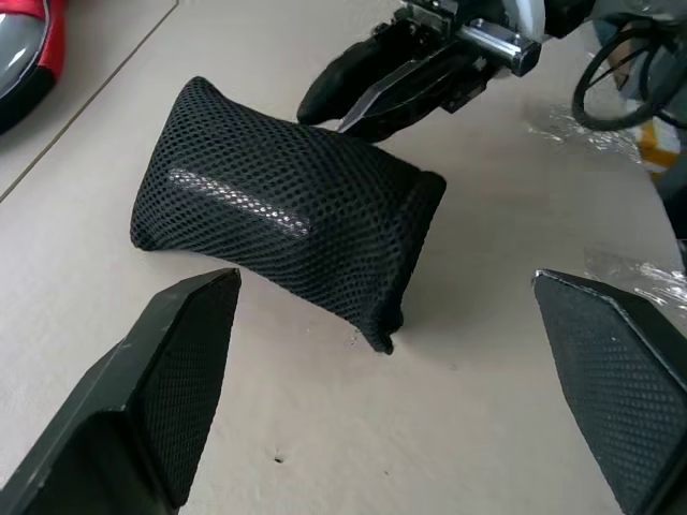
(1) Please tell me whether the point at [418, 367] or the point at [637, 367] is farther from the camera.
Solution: the point at [418, 367]
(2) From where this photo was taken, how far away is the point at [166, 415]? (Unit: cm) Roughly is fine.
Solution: 6 centimeters
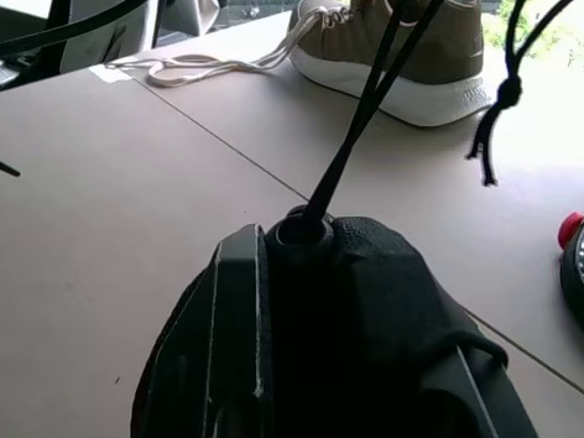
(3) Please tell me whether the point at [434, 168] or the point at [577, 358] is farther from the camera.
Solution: the point at [434, 168]
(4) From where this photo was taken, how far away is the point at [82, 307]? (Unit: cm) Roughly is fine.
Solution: 28 centimeters
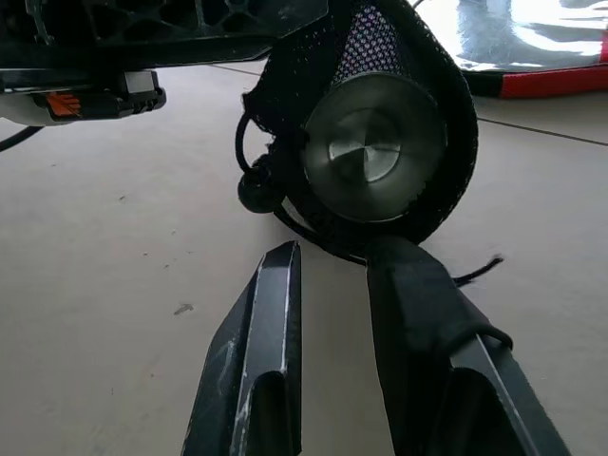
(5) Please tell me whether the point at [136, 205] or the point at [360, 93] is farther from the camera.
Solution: the point at [136, 205]
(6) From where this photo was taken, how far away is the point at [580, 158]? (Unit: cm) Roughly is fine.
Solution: 21 centimeters
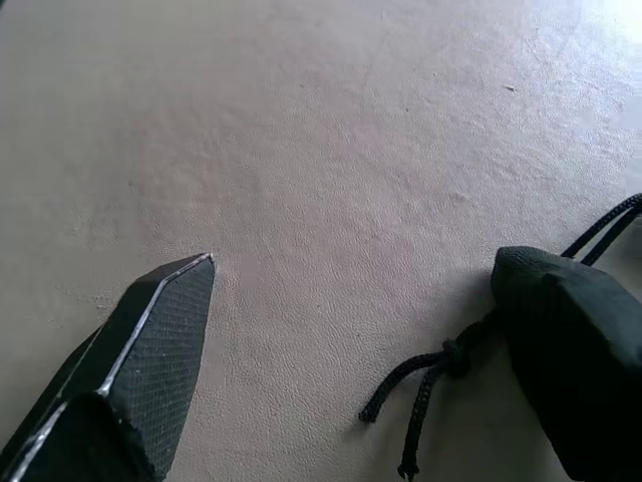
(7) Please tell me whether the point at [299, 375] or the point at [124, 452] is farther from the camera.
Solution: the point at [299, 375]
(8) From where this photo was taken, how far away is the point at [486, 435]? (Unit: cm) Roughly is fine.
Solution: 8 centimeters
